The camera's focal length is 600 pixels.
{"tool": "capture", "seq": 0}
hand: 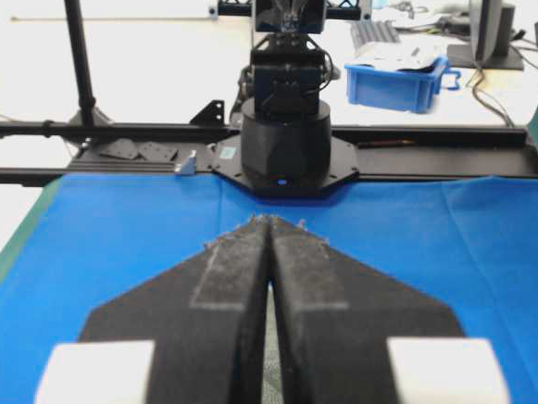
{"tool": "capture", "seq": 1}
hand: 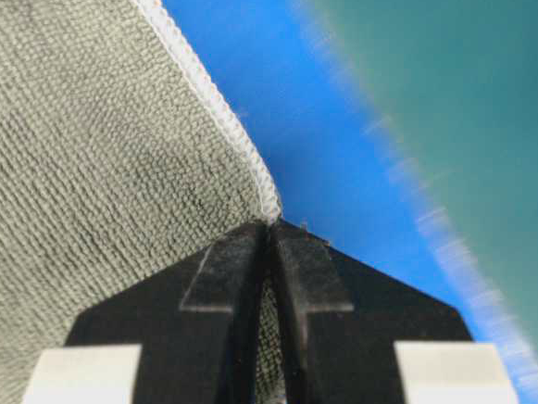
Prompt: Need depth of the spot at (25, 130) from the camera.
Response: approximately 16.3 cm

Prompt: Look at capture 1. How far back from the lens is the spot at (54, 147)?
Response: approximately 16.3 cm

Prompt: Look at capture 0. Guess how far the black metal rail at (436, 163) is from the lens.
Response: approximately 85.5 cm

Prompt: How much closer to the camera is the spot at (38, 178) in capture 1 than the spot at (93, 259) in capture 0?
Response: 48.6 cm

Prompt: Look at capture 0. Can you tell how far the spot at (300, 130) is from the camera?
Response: approximately 74.6 cm

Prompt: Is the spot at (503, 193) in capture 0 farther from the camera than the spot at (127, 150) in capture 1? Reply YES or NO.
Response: YES

